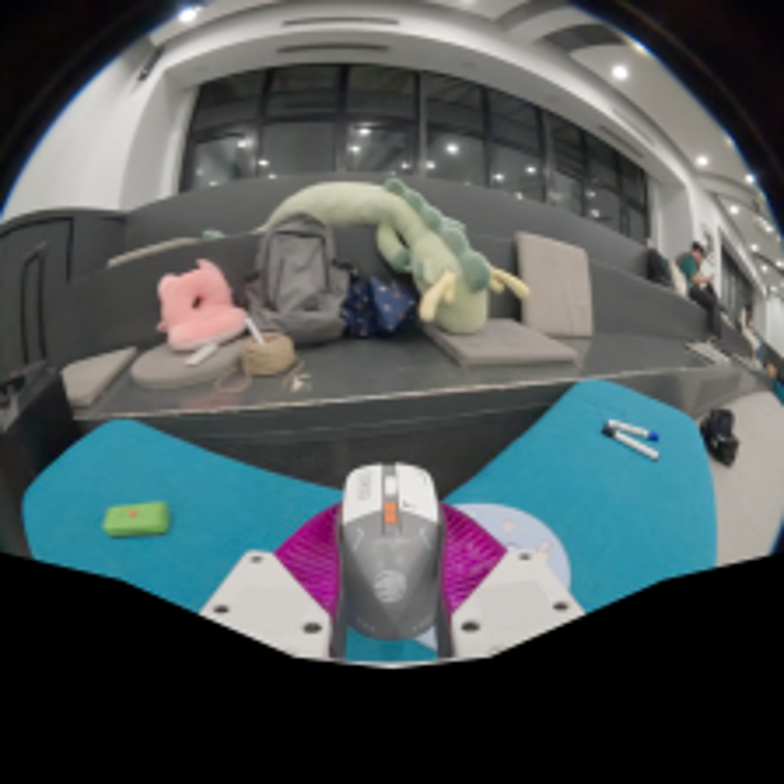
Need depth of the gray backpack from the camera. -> It's about 34.8 inches away.
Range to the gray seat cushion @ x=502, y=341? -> About 37.9 inches from the camera.
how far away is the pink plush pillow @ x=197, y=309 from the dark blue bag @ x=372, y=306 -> Somewhere around 24.4 inches.
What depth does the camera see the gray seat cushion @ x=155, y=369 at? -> I'd say 26.5 inches.
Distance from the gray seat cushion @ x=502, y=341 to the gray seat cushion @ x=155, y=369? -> approx 42.5 inches
